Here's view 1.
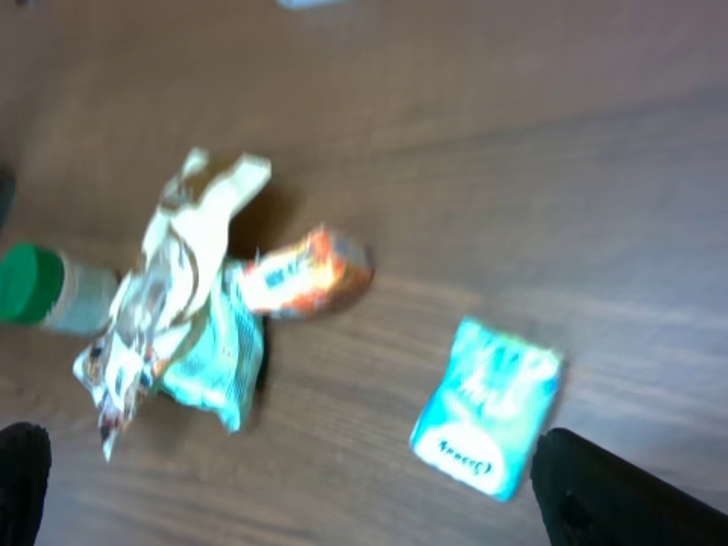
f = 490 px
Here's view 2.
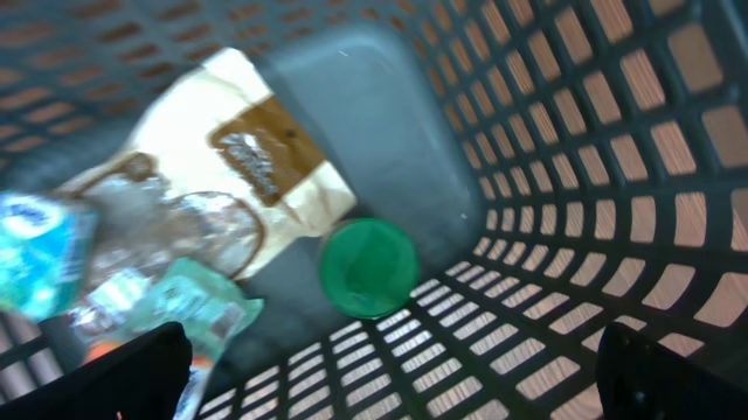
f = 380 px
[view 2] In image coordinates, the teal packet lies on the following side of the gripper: left.
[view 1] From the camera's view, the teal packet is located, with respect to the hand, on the right.
